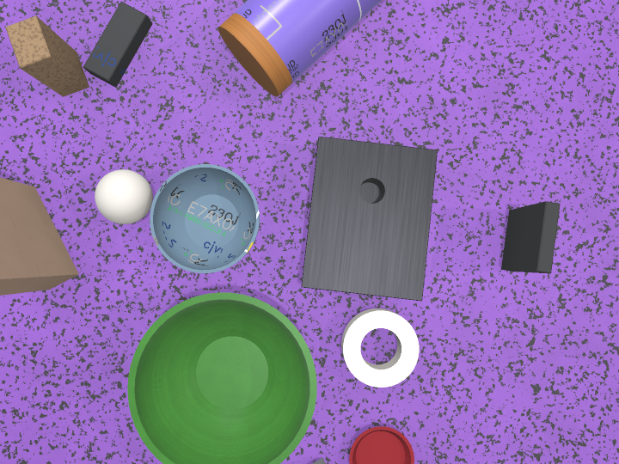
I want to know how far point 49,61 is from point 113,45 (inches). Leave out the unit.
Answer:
2.4
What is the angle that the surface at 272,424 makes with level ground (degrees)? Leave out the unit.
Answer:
49
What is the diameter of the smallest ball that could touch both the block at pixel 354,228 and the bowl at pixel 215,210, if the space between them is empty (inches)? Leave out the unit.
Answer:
1.5
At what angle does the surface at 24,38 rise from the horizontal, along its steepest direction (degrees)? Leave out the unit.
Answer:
0
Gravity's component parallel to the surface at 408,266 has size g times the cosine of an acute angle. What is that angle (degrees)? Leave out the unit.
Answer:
90
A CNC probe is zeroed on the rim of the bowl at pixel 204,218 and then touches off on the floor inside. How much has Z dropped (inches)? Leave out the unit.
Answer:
1.1
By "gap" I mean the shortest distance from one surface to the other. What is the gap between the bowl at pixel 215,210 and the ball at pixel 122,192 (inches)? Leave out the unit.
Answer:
0.2
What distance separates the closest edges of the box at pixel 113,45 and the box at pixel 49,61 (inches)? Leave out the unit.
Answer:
0.2
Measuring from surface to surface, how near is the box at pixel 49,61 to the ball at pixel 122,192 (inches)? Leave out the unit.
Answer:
3.2
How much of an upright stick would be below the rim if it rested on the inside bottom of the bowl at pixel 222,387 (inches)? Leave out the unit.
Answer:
1.9
